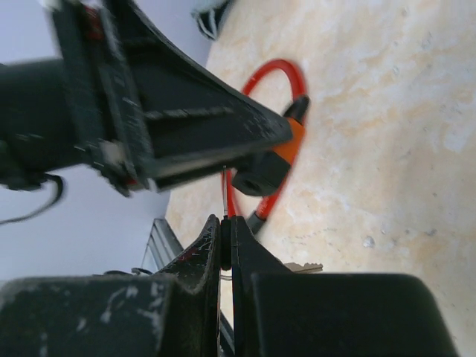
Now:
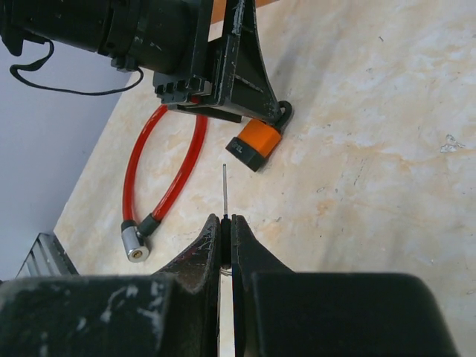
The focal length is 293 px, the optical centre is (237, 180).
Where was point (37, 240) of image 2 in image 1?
[154, 225]
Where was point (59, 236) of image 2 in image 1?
[171, 223]
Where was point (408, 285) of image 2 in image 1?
on the gripper
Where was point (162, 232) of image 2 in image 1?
[269, 232]
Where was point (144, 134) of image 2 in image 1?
hidden
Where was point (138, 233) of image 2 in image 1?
hidden
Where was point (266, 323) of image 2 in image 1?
on the gripper
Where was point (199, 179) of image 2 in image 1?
[306, 170]
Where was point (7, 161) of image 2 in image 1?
hidden
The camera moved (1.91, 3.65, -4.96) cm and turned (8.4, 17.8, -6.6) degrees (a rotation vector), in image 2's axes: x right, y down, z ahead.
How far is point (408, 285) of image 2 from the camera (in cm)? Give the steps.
Same point in image 1: it moves with the camera, so can't triangulate
Depth ≈ 3.4 cm
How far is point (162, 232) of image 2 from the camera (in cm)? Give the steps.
Same point in image 1: (269, 232)
Lens distortion: small
With the camera's turn undone = (269, 232) rotated by (-8.4, -17.8, 6.6) degrees = (167, 278)
Disparity in y = 278 − 232 = 46 px
Pixels from centre = 278 − 180 = 98 px
Depth = (focal length × move down − pixels from centre × move ahead) / disparity = (293 × 3.65 − 98 × (-4.96)) / 46 = (1069.45 − (-486.08)) / 46 = 1555.53 / 46 = 33.8 cm
